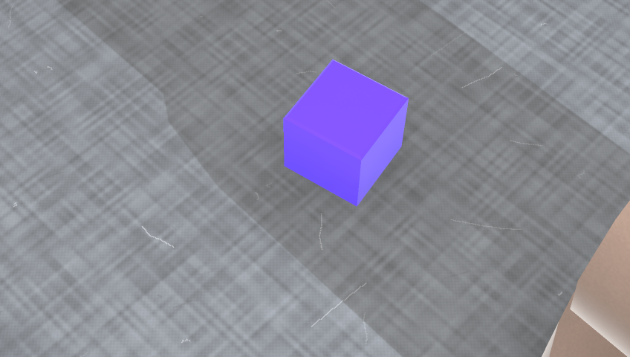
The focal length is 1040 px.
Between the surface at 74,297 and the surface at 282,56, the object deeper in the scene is the surface at 282,56.
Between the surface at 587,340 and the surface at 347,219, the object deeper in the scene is the surface at 347,219.
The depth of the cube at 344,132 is 363mm.
